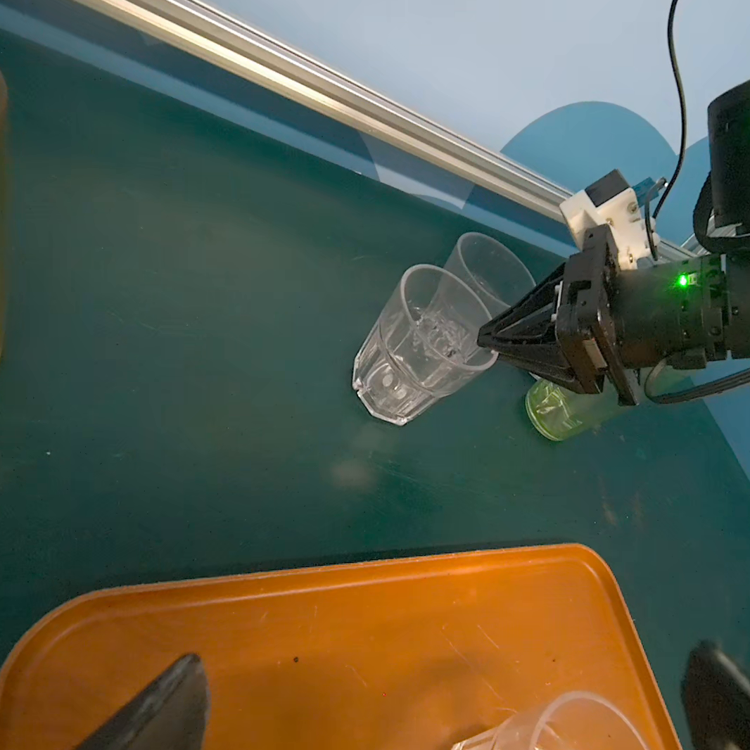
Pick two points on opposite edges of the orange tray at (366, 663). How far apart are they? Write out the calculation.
Real span ≈ 38.3 cm
Edge pixels: (6, 660), (646, 660)
Span in pixels = 646 - 6 = 640 px
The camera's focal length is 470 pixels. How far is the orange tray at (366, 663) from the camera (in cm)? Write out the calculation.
Distance from the camera = focal length · real span / span in pixels = 470 · 38.3 / 640 = 28.1 cm
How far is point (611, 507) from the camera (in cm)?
45.6
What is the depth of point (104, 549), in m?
0.23
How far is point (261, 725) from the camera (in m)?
0.22
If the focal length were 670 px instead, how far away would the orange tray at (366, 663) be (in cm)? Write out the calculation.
Distance from the camera = focal length · real span / span in pixels = 670 · 38.3 / 640 = 40.1 cm
